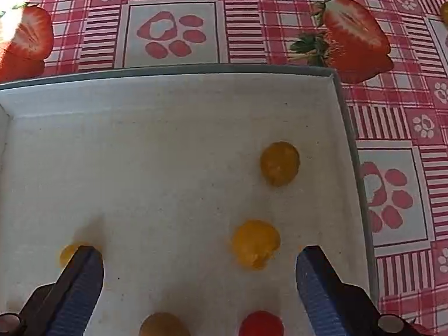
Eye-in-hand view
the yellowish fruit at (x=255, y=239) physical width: 0.021 m
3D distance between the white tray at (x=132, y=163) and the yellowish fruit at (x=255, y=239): 0.083 m
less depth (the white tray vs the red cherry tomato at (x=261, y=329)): The red cherry tomato
